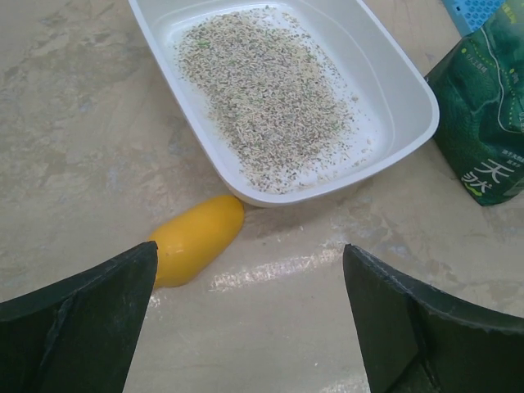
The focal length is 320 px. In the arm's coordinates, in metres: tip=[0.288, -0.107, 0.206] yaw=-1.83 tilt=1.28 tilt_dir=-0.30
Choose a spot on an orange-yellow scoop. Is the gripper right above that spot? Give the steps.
Orange-yellow scoop: pixel (190, 241)
Spot straight below the gripper: (231, 303)
Offset right in the picture ≈ -0.042 m
Offset up in the picture ≈ 0.051 m
Picture right, in the arm's axes = (cos(yaw), sin(yaw)) = (cos(-1.83), sin(-1.83)) = (-0.256, -0.967)
Picture up, in the arm's axes = (-sin(yaw), cos(yaw)) = (0.967, -0.256)
Move = offset right × picture right + offset up × picture up = -0.042 × (-0.256, -0.967) + 0.051 × (0.967, -0.256) = (0.060, 0.028) m
Target = tip + move = (0.288, -0.107) + (0.060, 0.028) = (0.348, -0.079) m
Distance to move = √(0.060² + 0.028²) = 0.066 m
Lined up (within 0.02 m)? 0.066 ≥ 0.02, so no
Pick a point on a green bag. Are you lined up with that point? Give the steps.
Green bag: pixel (477, 82)
Spot straight below the gripper: (231, 303)
Offset right in the picture ≈ 0.260 m
Offset up in the picture ≈ 0.226 m
Picture right, in the arm's axes = (cos(yaw), sin(yaw)) = (cos(-1.83), sin(-1.83)) = (-0.256, -0.967)
Picture up, in the arm's axes = (-sin(yaw), cos(yaw)) = (0.967, -0.256)
Move = offset right × picture right + offset up × picture up = 0.260 × (-0.256, -0.967) + 0.226 × (0.967, -0.256) = (0.152, -0.309) m
Target = tip + move = (0.288, -0.107) + (0.152, -0.309) = (0.440, -0.416) m
Distance to move = √(0.152² + (-0.309)²) = 0.344 m
Lined up (within 0.02 m)? 0.344 ≥ 0.02, so no
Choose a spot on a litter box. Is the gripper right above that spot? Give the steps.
Litter box: pixel (395, 108)
Spot straight below the gripper: (231, 303)
Offset right in the picture ≈ 0.201 m
Offset up in the picture ≈ 0.241 m
Picture right, in the arm's axes = (cos(yaw), sin(yaw)) = (cos(-1.83), sin(-1.83)) = (-0.256, -0.967)
Picture up, in the arm's axes = (-sin(yaw), cos(yaw)) = (0.967, -0.256)
Move = offset right × picture right + offset up × picture up = 0.201 × (-0.256, -0.967) + 0.241 × (0.967, -0.256) = (0.182, -0.256) m
Target = tip + move = (0.288, -0.107) + (0.182, -0.256) = (0.470, -0.363) m
Distance to move = √(0.182² + (-0.256)²) = 0.314 m
Lined up (within 0.02 m)? 0.314 ≥ 0.02, so no
